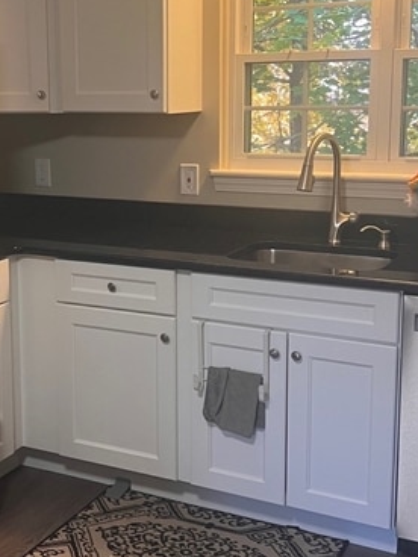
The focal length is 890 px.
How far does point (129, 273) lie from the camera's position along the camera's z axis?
2.95 meters

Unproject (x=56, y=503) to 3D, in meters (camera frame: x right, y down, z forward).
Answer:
(-0.53, 0.78, 3.09)

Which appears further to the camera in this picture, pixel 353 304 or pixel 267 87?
pixel 267 87

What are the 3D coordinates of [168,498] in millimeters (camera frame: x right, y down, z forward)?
(-143, 767, 3133)

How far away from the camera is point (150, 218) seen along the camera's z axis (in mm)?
3535

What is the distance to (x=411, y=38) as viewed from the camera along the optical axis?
122 inches

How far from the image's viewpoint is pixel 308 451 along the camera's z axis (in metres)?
2.80

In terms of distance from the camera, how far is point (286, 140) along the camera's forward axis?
11.0 feet

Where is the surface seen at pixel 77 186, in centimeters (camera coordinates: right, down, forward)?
(-55, -38, 366)

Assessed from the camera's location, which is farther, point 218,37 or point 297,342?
point 218,37

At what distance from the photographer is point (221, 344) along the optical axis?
286cm

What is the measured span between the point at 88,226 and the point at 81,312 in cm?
60

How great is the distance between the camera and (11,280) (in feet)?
10.2

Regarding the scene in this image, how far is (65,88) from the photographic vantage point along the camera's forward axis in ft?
10.6

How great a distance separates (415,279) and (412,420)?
0.41 metres

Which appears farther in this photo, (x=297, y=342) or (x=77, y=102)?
(x=77, y=102)

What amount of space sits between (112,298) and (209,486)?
700 millimetres

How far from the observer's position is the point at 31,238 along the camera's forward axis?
10.7 ft

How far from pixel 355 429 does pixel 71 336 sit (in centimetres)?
102

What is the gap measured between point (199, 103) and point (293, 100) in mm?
354

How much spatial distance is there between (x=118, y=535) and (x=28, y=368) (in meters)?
0.69
